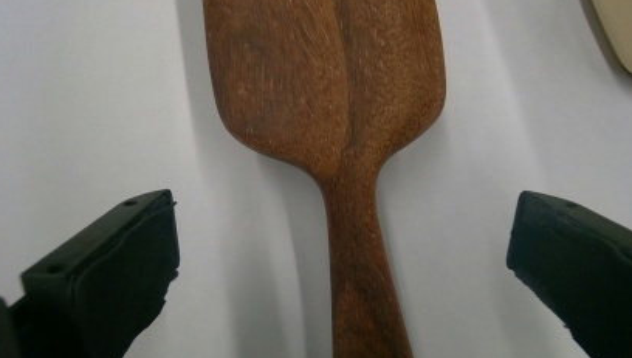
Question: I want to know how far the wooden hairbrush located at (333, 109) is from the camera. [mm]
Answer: 105 mm.

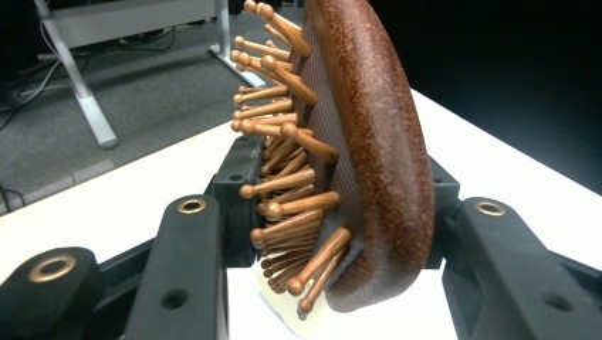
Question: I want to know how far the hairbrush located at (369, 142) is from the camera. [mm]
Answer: 66 mm.

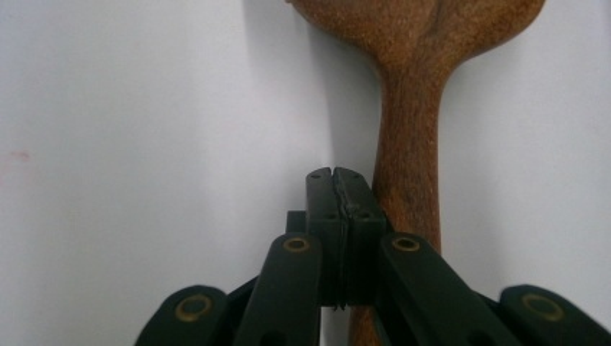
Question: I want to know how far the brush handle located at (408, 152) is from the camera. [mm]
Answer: 83 mm.

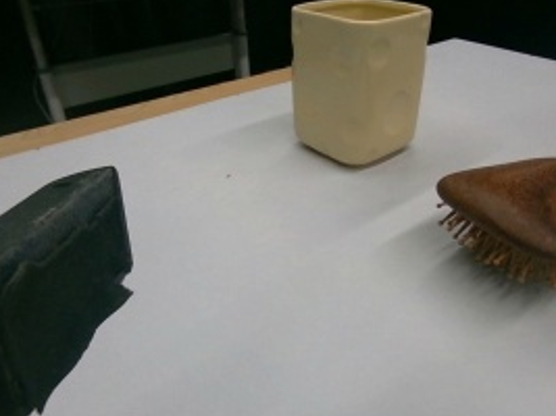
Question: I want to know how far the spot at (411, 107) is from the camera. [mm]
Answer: 341 mm.

